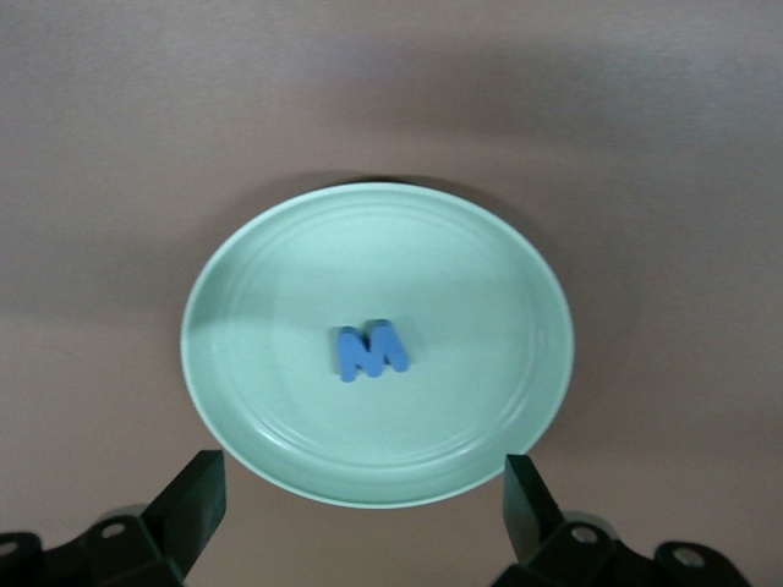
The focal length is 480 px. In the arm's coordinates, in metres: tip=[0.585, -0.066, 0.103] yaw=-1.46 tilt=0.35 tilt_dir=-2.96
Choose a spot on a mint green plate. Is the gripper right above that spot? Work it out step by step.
Mint green plate: at (355, 253)
Going straight down, the gripper lands at: (370, 337)
Error right in the picture ≈ -0.006 m
Error up in the picture ≈ 0.045 m
Picture right, in the arm's axes = (cos(yaw), sin(yaw)) = (cos(-1.46), sin(-1.46)) = (0.111, -0.994)
Picture up, in the arm's axes = (-sin(yaw), cos(yaw)) = (0.994, 0.111)
Move = error right * picture right + error up * picture up = -0.006 * (0.111, -0.994) + 0.045 * (0.994, 0.111) = (0.044, 0.011) m
New position = tip + move = (0.585, -0.066) + (0.044, 0.011) = (0.629, -0.055) m
Length of the move = sqrt(0.044^2 + 0.011^2) = 0.045 m
Lined up (within 0.02 m)? 0.045 >= 0.02, so no
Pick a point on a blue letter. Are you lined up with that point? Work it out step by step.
Blue letter: at (384, 349)
Going straight down, the gripper lands at: (370, 337)
Error right in the picture ≈ 0.007 m
Error up in the picture ≈ -0.007 m
Picture right, in the arm's axes = (cos(yaw), sin(yaw)) = (cos(-1.46), sin(-1.46)) = (0.111, -0.994)
Picture up, in the arm's axes = (-sin(yaw), cos(yaw)) = (0.994, 0.111)
Move = error right * picture right + error up * picture up = 0.007 * (0.111, -0.994) + (-0.007) * (0.994, 0.111) = (-0.006, -0.008) m
New position = tip + move = (0.585, -0.066) + (-0.006, -0.008) = (0.579, -0.074) m
Length of the move = sqrt((-0.006)^2 + (-0.008)^2) = 0.010 m
Lined up (within 0.02 m)? 0.010 < 0.02, so yes
